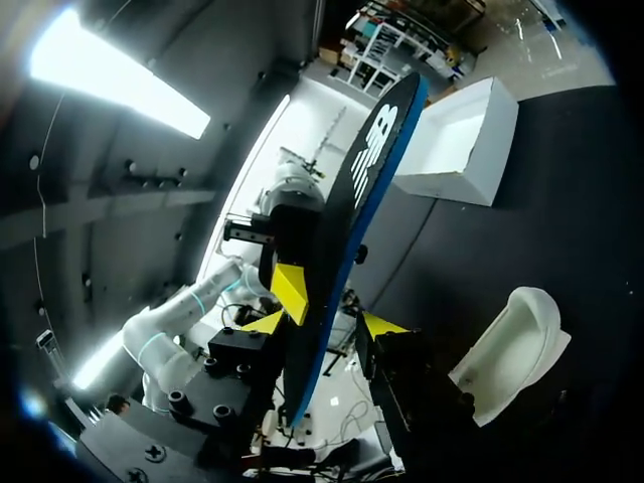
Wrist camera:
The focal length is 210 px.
Prompt: In this picture, how far from the camera is the surface at x=165, y=161?
Response: 2.43 m.

Prompt: Between the surface at x=245, y=66 and the surface at x=407, y=307, how far is it?
Response: 4.75 m.

Prompt: Tell me how far into the scene the surface at x=386, y=249 sits, measured from the camera.
Response: 0.64 m.

Prompt: How much more distant from the viewpoint is the surface at x=407, y=307 than the surface at x=383, y=179?
Response: 0.35 m.

Prompt: Which is the more distant of the surface at x=189, y=213 and the surface at x=245, y=66?
Response: The surface at x=189, y=213.

Prompt: Find the distance between the surface at x=149, y=219 and the surface at x=383, y=179.
Response: 3.93 m.

Prompt: How far off is the surface at x=149, y=219 from whoever took this picture?
Response: 2.67 m.

